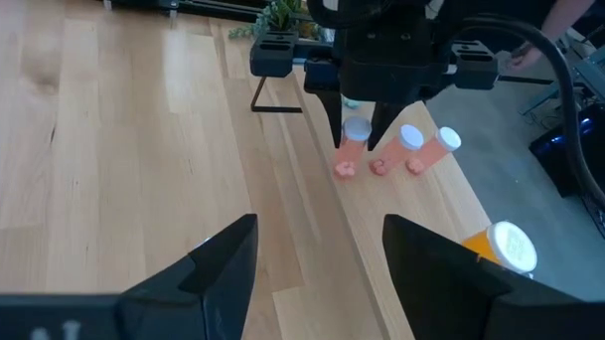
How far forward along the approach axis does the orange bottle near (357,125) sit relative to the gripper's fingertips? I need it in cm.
About 19.6 centimetres
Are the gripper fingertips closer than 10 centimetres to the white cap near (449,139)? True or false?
False
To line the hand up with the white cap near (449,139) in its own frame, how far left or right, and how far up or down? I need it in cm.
Right by 16.0 centimetres, then down by 2.7 centimetres
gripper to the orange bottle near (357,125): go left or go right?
Right
